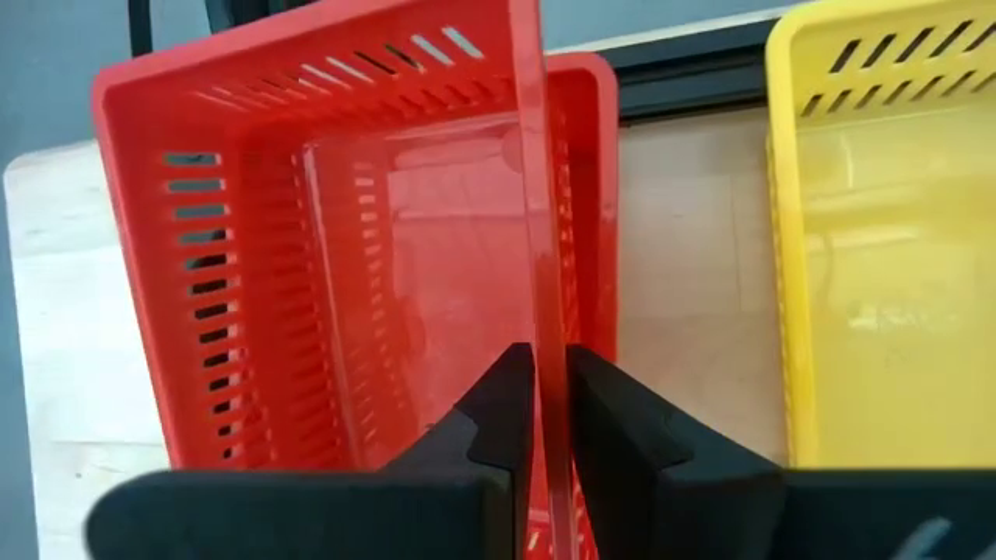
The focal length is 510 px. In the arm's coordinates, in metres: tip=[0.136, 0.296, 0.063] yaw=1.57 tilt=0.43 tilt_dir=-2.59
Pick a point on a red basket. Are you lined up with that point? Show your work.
Red basket: pixel (358, 266)
Spot straight below the gripper: (577, 342)
Offset right in the picture: about -0.075 m
Offset up in the picture: about 0.026 m
Picture right, in the arm's axes = (cos(yaw), sin(yaw)) = (cos(1.57), sin(1.57)) = (0.001, 1.000)
Picture up, in the arm's axes = (-sin(yaw), cos(yaw)) = (-1.000, 0.001)
Move = offset right * picture right + offset up * picture up = -0.075 * (0.001, 1.000) + 0.026 * (-1.000, 0.001) = (-0.026, -0.075) m
Target = tip + move = (0.136, 0.296) + (-0.026, -0.075) = (0.110, 0.221) m
Distance to move = sqrt((-0.026)^2 + (-0.075)^2) = 0.079 m
Lined up (within 0.02 m)? 0.079 >= 0.02, so no
